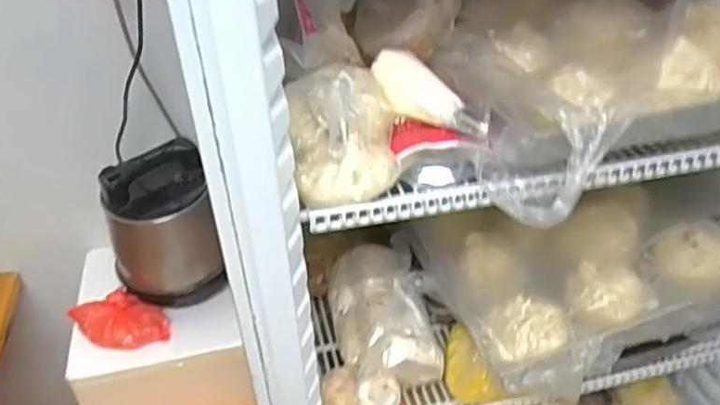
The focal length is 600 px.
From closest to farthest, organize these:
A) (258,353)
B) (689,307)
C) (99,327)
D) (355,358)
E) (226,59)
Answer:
(226,59), (258,353), (689,307), (355,358), (99,327)

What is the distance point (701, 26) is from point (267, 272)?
44.0cm

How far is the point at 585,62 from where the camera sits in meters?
0.54

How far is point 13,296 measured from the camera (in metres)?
1.01

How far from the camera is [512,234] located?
75.5cm

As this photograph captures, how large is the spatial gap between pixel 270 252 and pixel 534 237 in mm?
422

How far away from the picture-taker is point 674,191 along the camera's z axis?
76.2 centimetres

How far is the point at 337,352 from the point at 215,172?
0.46 m

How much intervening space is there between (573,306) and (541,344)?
54mm

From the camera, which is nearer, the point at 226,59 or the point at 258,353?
the point at 226,59

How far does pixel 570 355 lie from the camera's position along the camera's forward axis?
0.61 m

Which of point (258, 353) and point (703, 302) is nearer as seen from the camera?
point (258, 353)

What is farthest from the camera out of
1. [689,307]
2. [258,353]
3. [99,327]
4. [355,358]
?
[99,327]

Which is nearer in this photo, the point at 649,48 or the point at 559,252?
the point at 649,48

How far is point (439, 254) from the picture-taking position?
749mm

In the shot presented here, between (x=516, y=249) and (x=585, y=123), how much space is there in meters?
0.32

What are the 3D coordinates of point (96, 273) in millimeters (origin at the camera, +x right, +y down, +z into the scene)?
(-455, 123, 1029)

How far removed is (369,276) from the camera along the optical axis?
2.578 ft

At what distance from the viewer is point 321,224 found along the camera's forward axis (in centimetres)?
49.3

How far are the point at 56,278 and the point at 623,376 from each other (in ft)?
4.12

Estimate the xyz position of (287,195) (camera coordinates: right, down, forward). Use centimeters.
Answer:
(-5.7, -0.5, 46.8)

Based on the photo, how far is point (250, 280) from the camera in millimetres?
440

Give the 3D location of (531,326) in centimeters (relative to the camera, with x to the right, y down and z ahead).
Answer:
(18.6, 13.5, 66.0)
